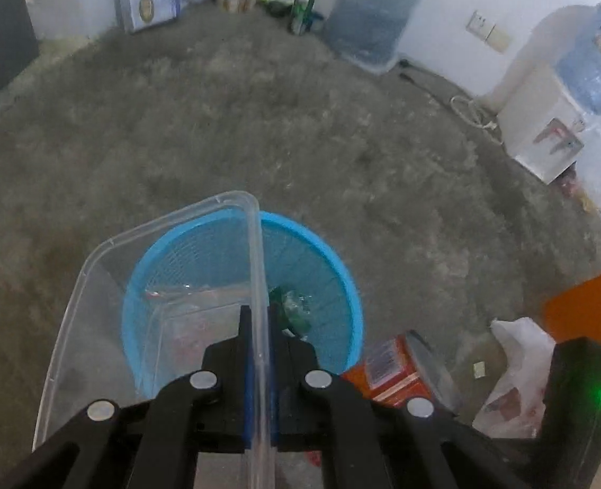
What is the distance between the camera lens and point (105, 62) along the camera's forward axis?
66.9 centimetres

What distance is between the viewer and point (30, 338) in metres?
0.384

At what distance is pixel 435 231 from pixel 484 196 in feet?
0.882

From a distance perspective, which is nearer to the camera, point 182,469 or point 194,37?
point 182,469

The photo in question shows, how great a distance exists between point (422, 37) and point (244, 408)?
4.171ft

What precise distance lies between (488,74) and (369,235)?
3.045ft

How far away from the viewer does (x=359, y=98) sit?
837mm

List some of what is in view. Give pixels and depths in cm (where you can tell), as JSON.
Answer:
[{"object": "blue basket", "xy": [338, 273], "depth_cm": 35.3}, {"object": "clear plastic container", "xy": [158, 252]}]

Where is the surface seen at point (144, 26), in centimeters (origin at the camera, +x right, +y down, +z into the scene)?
(-44.8, -66.5, 74.1)

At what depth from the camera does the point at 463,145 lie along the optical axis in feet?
2.940

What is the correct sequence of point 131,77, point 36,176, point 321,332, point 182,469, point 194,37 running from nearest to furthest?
point 182,469 < point 321,332 < point 36,176 < point 131,77 < point 194,37

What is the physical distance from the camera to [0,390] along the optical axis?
0.325m

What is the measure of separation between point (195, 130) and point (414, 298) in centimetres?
56.8

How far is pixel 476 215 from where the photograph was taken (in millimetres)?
776

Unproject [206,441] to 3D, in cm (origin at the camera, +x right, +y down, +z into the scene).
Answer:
(-2.0, 4.6, 6.3)

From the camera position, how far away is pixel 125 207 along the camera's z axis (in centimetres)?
52.6

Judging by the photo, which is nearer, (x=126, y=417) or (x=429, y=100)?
(x=126, y=417)

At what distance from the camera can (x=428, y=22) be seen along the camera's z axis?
2.926 ft
